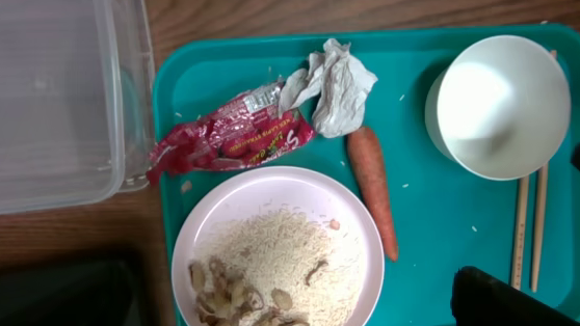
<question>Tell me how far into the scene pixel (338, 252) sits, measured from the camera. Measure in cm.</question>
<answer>About 31.5 centimeters.</answer>
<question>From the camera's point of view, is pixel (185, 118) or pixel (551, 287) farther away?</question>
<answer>Pixel (551, 287).</answer>
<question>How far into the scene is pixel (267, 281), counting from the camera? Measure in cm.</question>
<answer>About 30.2 centimeters.</answer>
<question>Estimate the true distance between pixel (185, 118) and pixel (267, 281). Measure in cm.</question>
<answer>About 16.2 centimeters.</answer>
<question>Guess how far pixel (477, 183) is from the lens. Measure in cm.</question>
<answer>About 32.7 centimeters.</answer>
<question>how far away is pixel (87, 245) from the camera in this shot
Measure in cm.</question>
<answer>About 30.3 centimeters.</answer>
